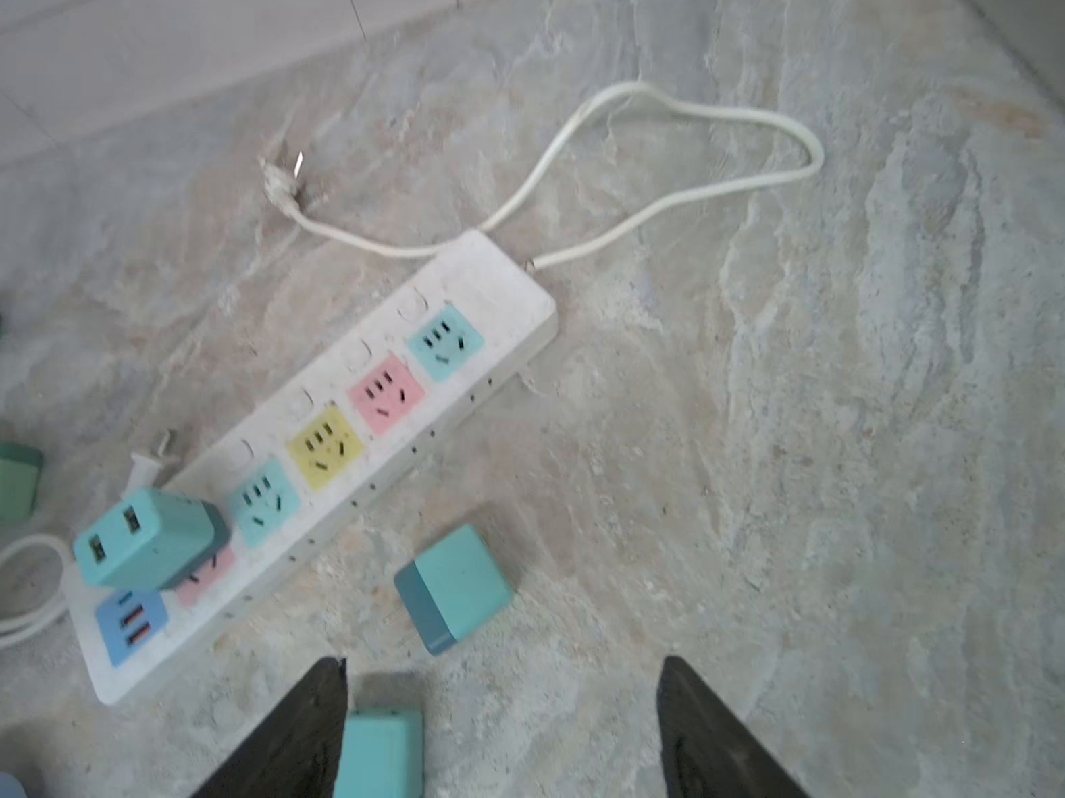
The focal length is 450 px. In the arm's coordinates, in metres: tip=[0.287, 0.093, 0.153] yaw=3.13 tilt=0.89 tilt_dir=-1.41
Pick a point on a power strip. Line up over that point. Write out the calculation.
Power strip: pixel (358, 416)
Spot straight below the gripper: (556, 650)
Offset right in the picture ≈ -0.104 m
Offset up in the picture ≈ 0.112 m
Picture right, in the arm's axes = (cos(yaw), sin(yaw)) = (cos(3.13), sin(3.13)) = (-1.000, 0.012)
Picture up, in the arm's axes = (-sin(yaw), cos(yaw)) = (-0.012, -1.000)
Move = offset right * picture right + offset up * picture up = -0.104 * (-1.000, 0.012) + 0.112 * (-0.012, -1.000) = (0.103, -0.113) m
New position = tip + move = (0.287, 0.093) + (0.103, -0.113) = (0.390, -0.020) m
Length of the move = sqrt(0.103^2 + (-0.113)^2) = 0.153 m
Already lined up (within 0.02 m)? 0.153 >= 0.02, so no
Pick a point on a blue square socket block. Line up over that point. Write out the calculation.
Blue square socket block: pixel (452, 585)
Spot straight below the gripper: (556, 650)
Offset right in the picture ≈ -0.046 m
Offset up in the picture ≈ 0.026 m
Picture right, in the arm's axes = (cos(yaw), sin(yaw)) = (cos(3.13), sin(3.13)) = (-1.000, 0.012)
Picture up, in the arm's axes = (-sin(yaw), cos(yaw)) = (-0.012, -1.000)
Move = offset right * picture right + offset up * picture up = -0.046 * (-1.000, 0.012) + 0.026 * (-0.012, -1.000) = (0.046, -0.027) m
New position = tip + move = (0.287, 0.093) + (0.046, -0.027) = (0.333, 0.066) m
Length of the move = sqrt(0.046^2 + (-0.027)^2) = 0.053 m
Already lined up (within 0.02 m)? 0.053 >= 0.02, so no
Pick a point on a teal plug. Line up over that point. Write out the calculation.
Teal plug: pixel (164, 532)
Spot straight below the gripper: (556, 650)
Offset right in the picture ≈ -0.176 m
Offset up in the picture ≈ 0.047 m
Picture right, in the arm's axes = (cos(yaw), sin(yaw)) = (cos(3.13), sin(3.13)) = (-1.000, 0.012)
Picture up, in the arm's axes = (-sin(yaw), cos(yaw)) = (-0.012, -1.000)
Move = offset right * picture right + offset up * picture up = -0.176 * (-1.000, 0.012) + 0.047 * (-0.012, -1.000) = (0.175, -0.049) m
New position = tip + move = (0.287, 0.093) + (0.175, -0.049) = (0.462, 0.044) m
Length of the move = sqrt(0.175^2 + (-0.049)^2) = 0.182 m
Already lined up (within 0.02 m)? 0.182 >= 0.02, so no
